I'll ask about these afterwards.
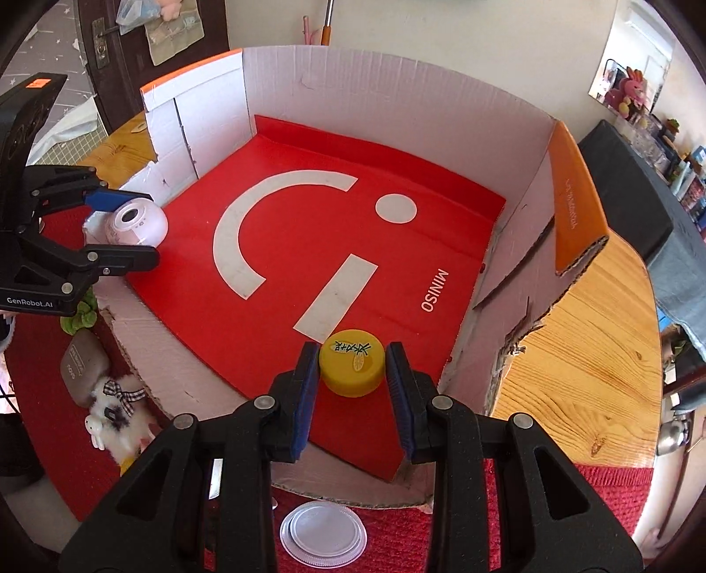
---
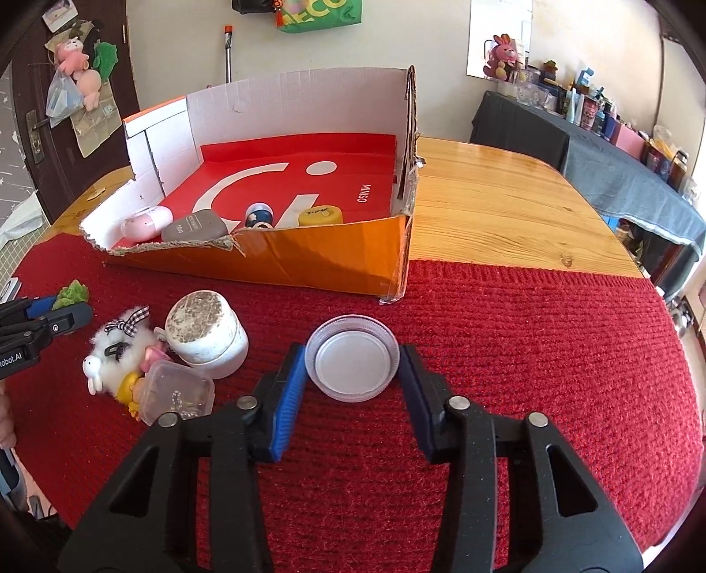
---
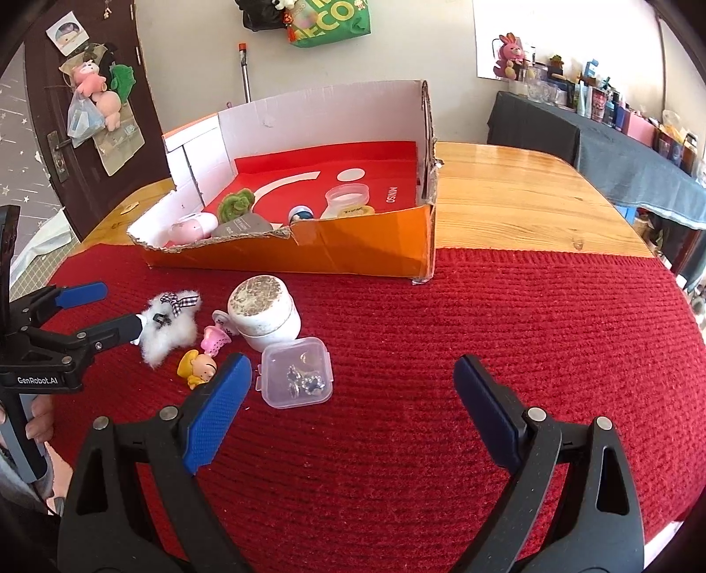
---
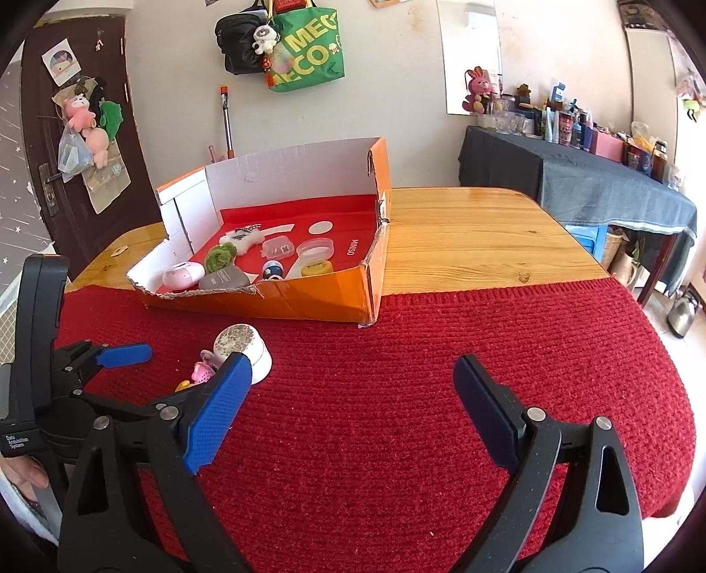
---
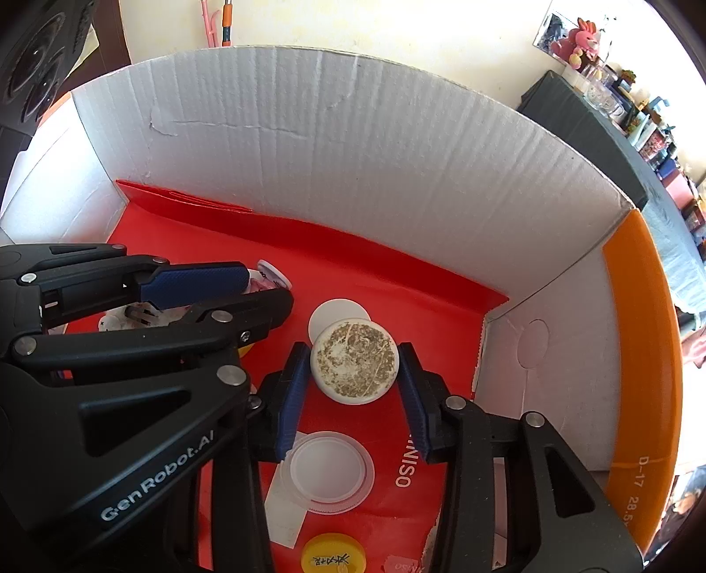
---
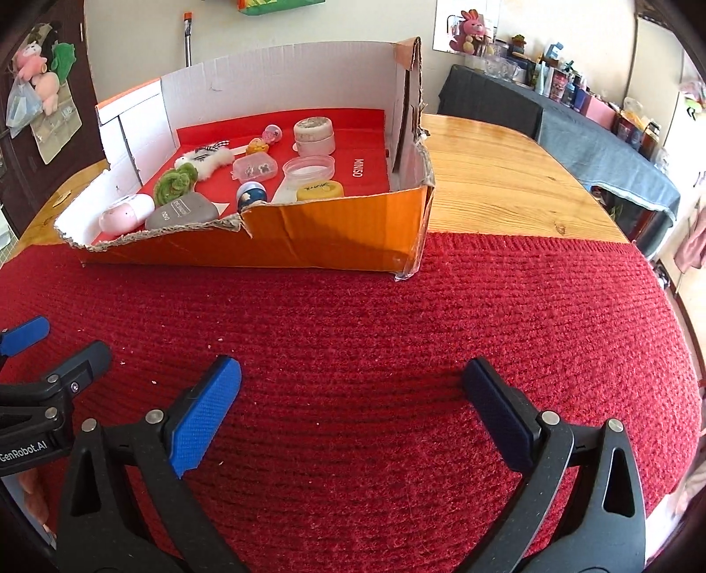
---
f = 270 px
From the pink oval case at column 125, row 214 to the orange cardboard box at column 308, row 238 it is 15 cm.
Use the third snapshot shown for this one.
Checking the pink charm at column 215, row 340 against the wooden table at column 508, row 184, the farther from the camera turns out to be the wooden table.
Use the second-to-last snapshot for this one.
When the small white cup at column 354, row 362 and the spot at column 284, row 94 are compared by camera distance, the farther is the small white cup at column 354, row 362.
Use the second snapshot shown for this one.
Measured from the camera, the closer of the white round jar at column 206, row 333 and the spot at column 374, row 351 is the white round jar at column 206, row 333.
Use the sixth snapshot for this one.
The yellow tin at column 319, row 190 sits 16 cm from the camera.
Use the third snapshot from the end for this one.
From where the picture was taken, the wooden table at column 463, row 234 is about 32 cm away.
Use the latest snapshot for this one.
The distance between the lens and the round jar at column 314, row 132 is 21 cm.
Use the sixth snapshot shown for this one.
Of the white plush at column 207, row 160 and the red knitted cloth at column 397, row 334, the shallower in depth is the red knitted cloth.
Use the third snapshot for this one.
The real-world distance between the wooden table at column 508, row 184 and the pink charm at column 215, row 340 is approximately 33 cm.
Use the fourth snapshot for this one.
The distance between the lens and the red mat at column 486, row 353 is 17 cm.
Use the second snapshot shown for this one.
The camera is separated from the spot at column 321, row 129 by 27 cm.
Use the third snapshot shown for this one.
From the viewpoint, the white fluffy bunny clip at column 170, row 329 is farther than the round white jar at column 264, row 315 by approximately 3 cm.
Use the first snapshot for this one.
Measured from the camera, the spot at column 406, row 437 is 7 cm away.
